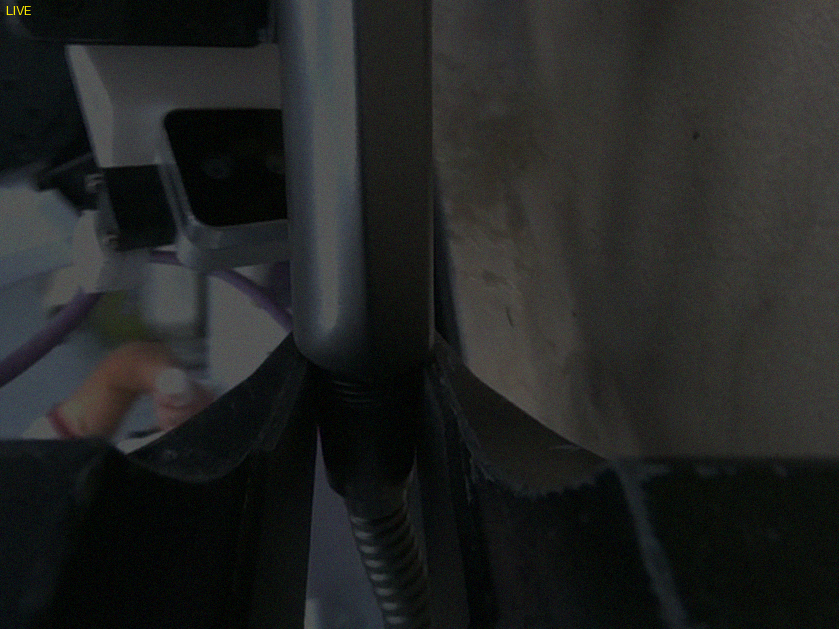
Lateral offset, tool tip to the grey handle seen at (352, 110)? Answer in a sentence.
The lateral offset of the grey handle seen at (352, 110) from the gripper fingertips is 0.2 cm left.

